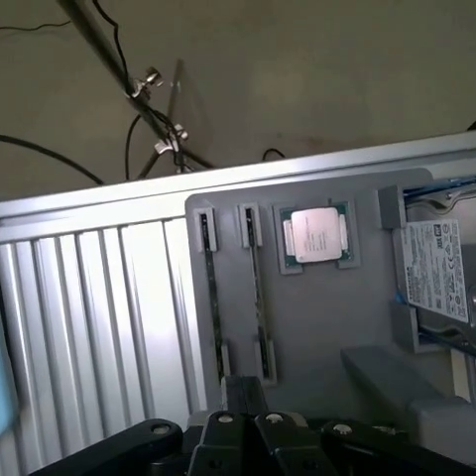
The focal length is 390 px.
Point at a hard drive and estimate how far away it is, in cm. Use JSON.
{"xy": [460, 279], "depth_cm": 22.9}
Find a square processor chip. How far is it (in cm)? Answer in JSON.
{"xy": [316, 236], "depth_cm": 31.2}
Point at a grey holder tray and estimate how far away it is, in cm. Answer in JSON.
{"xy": [322, 326], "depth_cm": 32.5}
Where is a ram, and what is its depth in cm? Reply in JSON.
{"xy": [214, 297], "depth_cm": 32.4}
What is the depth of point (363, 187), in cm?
32.3
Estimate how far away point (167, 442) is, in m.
0.10
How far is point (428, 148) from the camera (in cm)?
32.9
